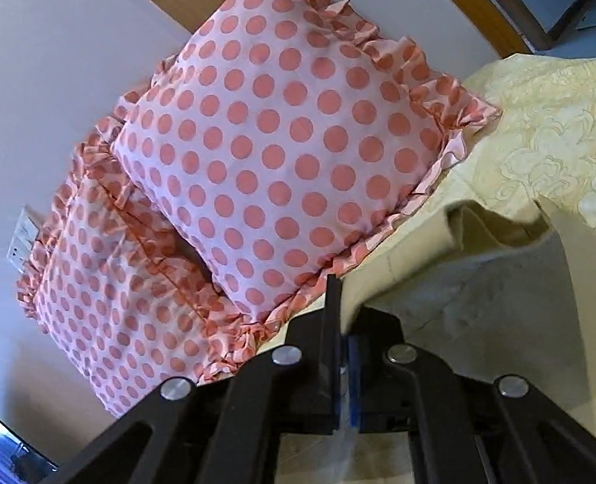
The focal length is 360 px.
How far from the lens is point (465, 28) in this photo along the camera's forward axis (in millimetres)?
486

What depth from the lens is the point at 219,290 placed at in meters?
0.593

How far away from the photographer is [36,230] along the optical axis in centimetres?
63.6

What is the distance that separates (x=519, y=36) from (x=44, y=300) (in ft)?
3.566

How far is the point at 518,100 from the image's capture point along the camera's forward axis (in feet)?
0.984

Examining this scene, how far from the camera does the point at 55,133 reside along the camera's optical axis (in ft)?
1.849

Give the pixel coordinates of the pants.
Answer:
(492, 311)

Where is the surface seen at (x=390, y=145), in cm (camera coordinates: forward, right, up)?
(37.0, 10.0, 10.4)

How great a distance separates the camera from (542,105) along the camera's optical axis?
0.260 metres

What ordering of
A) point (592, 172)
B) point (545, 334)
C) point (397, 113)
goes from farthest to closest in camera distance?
point (397, 113) → point (592, 172) → point (545, 334)

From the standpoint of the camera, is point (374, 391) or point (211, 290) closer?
point (374, 391)

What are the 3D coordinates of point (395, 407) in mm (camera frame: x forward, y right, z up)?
(70, 20, -37)

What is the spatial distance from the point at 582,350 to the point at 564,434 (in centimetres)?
11.6

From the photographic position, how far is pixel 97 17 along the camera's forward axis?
0.481 m

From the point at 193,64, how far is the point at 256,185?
0.194m

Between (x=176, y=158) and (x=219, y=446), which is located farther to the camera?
(x=176, y=158)

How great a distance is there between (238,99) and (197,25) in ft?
0.738

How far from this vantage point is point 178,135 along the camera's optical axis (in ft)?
1.415
